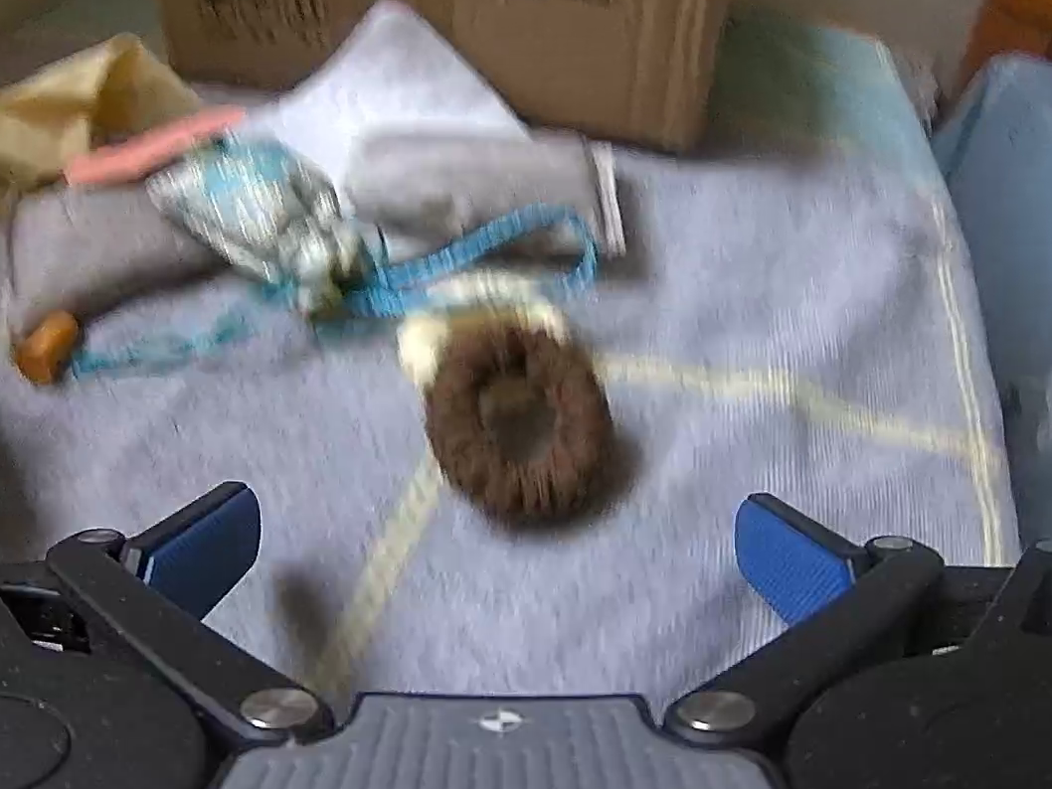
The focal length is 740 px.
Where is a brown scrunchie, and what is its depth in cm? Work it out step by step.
Position in the image: (544, 486)
Opposite edges: (431, 383), (601, 463)
Span in pixels = sqrt((601 - 431)**2 + (463 - 383)**2) = 188 px
Real span ~ 4.1 cm
Depth = focal length * real span / span in pixels = 740 * 4.1 / 188 = 16.1 cm
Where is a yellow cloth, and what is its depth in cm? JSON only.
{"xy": [30, 127], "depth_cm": 24.2}
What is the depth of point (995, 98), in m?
0.781
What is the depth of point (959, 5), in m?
0.940
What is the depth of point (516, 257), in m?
0.232
